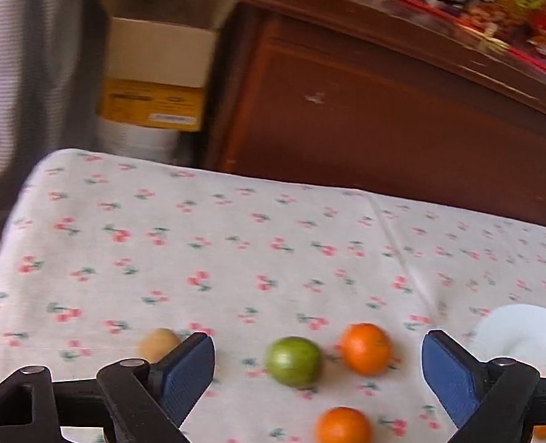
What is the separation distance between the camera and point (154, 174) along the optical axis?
0.36 meters

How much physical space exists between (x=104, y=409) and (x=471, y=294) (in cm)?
34.8

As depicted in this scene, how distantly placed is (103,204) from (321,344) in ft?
0.60

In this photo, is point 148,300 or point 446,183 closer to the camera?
point 148,300

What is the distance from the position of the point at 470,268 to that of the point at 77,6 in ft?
1.59

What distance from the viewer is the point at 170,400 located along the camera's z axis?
102mm

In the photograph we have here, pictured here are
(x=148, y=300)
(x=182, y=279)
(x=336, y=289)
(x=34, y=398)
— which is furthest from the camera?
(x=336, y=289)

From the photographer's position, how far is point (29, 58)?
39.3 centimetres

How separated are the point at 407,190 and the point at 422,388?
0.25 meters

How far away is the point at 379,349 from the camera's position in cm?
26.1

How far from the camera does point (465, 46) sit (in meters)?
0.36

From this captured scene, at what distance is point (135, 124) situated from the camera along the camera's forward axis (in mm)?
550

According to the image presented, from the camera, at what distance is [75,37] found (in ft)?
1.44

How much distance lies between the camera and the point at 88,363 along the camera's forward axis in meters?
0.22

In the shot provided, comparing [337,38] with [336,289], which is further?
[337,38]

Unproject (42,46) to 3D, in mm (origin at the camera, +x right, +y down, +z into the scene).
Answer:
(-241, -178, 403)

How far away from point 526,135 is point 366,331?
32.3 cm

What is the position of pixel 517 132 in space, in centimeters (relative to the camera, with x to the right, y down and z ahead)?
(26.1, -9.8, 43.7)

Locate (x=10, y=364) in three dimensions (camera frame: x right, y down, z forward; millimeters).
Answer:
(-139, 73, 203)

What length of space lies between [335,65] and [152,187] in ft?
0.62

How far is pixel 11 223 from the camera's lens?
0.925 ft

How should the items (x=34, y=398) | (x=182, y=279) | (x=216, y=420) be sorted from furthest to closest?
(x=182, y=279), (x=216, y=420), (x=34, y=398)

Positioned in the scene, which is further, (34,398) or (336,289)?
(336,289)
